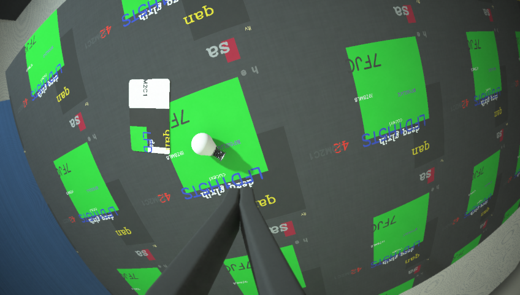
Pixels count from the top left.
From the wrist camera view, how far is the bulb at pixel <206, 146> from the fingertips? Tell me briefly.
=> Straight-line range from the fingertips to the bulb at pixel <206, 146>: 4.2 in.
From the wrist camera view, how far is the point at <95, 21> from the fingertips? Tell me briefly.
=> Straight-line range from the fingertips to the point at <95, 21>: 11.2 in.
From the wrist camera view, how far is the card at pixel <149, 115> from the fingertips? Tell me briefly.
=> Straight-line range from the fingertips to the card at pixel <149, 115>: 6.6 in.
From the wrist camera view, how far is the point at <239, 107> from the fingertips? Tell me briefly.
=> Straight-line range from the fingertips to the point at <239, 107>: 4.9 in.
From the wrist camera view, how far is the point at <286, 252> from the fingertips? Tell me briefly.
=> Straight-line range from the fingertips to the point at <286, 252>: 8.0 in.
